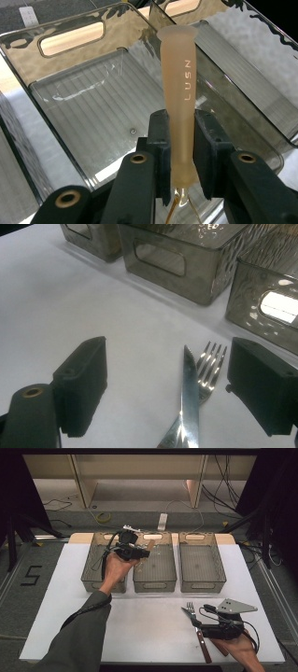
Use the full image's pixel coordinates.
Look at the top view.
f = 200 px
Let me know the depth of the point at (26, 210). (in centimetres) 20 centimetres
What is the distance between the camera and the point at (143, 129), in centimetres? 26 centimetres
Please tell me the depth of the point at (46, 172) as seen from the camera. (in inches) 9 inches
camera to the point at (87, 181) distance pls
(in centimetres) 21 centimetres
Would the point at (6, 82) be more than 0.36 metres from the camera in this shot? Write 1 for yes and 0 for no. 0
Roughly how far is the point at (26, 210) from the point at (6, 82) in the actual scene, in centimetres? 16 centimetres
